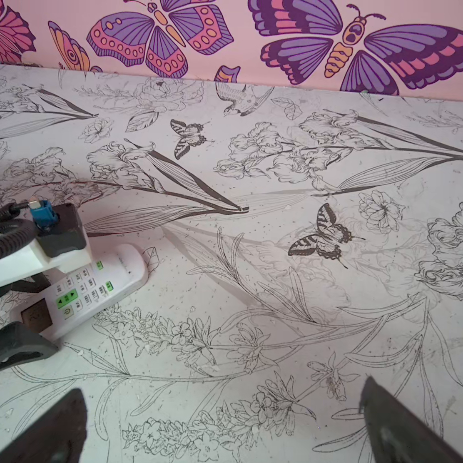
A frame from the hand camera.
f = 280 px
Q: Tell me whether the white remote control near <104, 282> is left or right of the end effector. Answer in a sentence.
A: Aligning the TCP with the white remote control near <104, 282> requires a shift to the left.
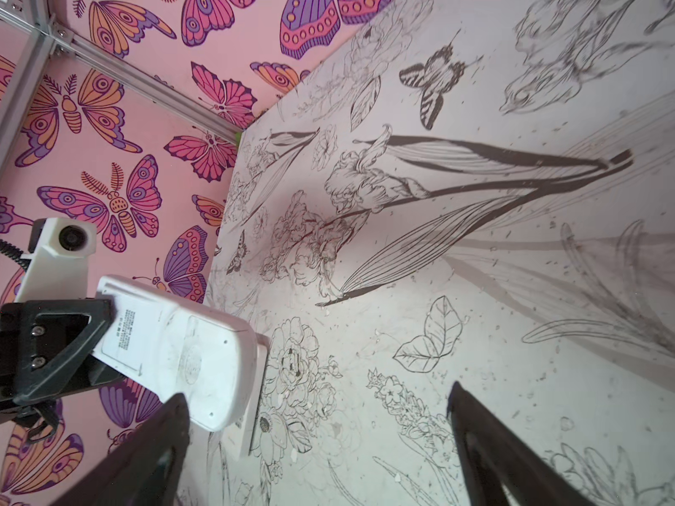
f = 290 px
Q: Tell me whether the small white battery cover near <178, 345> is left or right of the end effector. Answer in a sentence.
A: Aligning the TCP with the small white battery cover requires a shift to the left.
